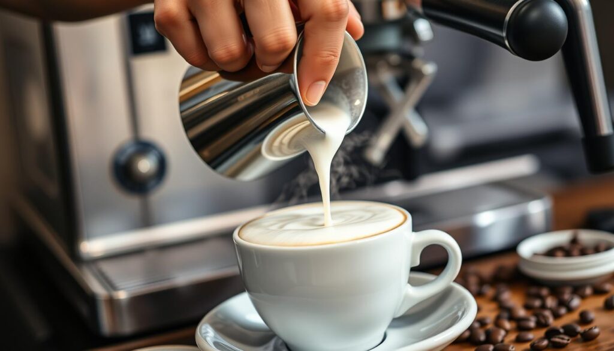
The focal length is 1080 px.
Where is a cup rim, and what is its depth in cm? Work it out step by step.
Position in the image: (324, 245)
Edge pixels: (234, 240), (411, 221)
Size in the image = √((411 - 234)² + (240 - 221)²) = 178 px
Physical size ≈ 9.3 cm
Depth = focal length × physical size / size in the image = 1080 × 9.3 / 178 = 56.4 cm
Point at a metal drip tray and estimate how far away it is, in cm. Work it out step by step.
Position in the image: (168, 266)
Edge pixels: (89, 268), (234, 255)
Size in the image = √((234 - 89)² + (268 - 255)²) = 146 px
Physical size ≈ 9.8 cm
Depth = focal length × physical size / size in the image = 1080 × 9.8 / 146 = 72.5 cm
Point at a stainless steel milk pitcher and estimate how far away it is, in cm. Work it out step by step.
Position in the image: (262, 114)
Edge pixels: (188, 138), (365, 82)
Size in the image = √((365 - 188)² + (138 - 82)²) = 186 px
Physical size ≈ 10.3 cm
Depth = focal length × physical size / size in the image = 1080 × 10.3 / 186 = 59.8 cm
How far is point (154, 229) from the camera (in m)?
0.779
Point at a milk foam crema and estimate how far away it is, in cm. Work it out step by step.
Position in the image: (313, 227)
Edge pixels: (238, 233), (405, 216)
Size in the image = √((405 - 238)² + (233 - 216)²) = 168 px
Physical size ≈ 9.2 cm
Depth = focal length × physical size / size in the image = 1080 × 9.2 / 168 = 59.1 cm
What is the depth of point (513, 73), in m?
0.903
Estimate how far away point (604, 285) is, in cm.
68.1
